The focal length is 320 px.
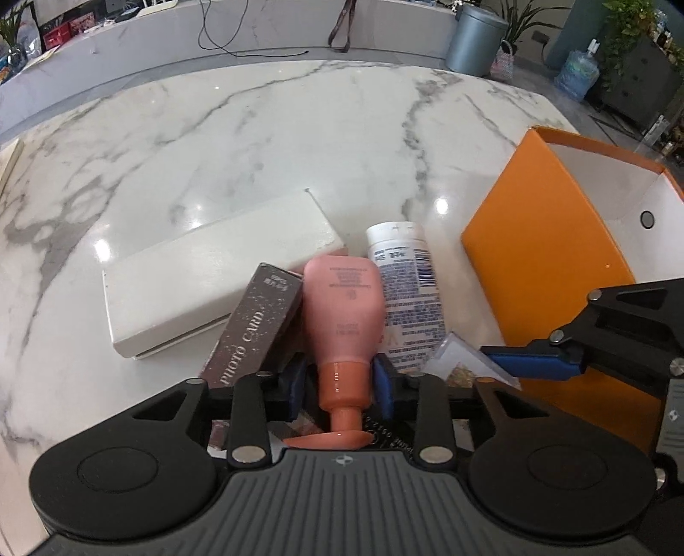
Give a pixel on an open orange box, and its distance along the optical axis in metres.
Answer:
(538, 239), 0.165 metres

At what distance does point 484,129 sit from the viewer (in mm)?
349

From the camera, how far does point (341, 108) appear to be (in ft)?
1.050

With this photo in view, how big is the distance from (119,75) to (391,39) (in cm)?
141.9

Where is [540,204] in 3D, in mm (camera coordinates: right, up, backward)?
(115, 47, -157)

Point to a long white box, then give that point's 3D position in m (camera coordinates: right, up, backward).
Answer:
[205,273], at (-0.080, 0.007, -0.174)

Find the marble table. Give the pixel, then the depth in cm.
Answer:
(214, 140), 27.3 cm

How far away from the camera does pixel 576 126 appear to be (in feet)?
4.529

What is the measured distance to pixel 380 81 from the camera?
368 mm

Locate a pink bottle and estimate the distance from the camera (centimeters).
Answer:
(342, 307), 15.9 centimeters

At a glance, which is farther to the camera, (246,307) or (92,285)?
(92,285)

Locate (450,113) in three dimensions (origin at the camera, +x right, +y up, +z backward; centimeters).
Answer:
(13.7, 21.9, -35.1)

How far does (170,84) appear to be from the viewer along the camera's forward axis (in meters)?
0.325

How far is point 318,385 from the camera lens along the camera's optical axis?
15.3 cm

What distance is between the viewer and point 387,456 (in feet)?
0.200

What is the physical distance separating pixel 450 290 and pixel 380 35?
165.9 cm

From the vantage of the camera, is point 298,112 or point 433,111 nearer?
point 298,112

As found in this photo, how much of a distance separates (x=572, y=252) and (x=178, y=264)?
0.742 feet

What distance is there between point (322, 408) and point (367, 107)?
0.325 meters

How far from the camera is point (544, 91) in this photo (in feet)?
5.089

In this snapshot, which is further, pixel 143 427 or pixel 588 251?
pixel 588 251

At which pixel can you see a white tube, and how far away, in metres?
(406, 282), 0.197 metres
